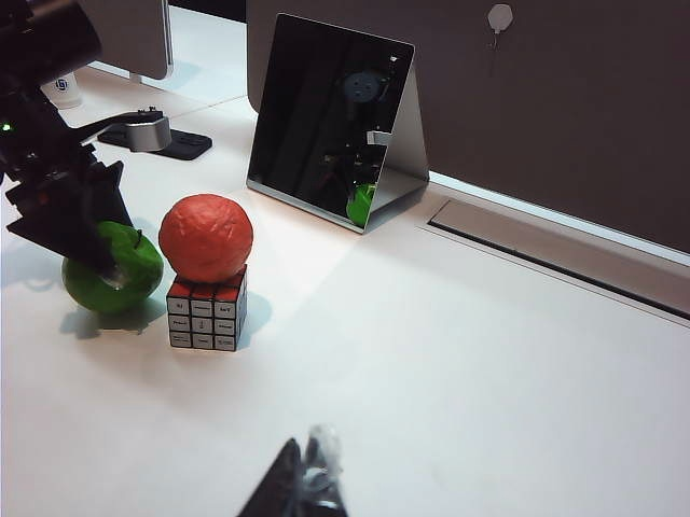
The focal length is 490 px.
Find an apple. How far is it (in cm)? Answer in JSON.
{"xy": [97, 293], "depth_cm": 41.4}
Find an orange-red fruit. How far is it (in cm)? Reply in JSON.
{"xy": [207, 234], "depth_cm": 38.4}
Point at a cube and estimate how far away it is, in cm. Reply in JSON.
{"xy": [207, 312], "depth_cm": 41.1}
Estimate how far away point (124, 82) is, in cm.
102.1
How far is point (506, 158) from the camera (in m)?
0.720
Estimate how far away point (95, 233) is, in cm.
38.8
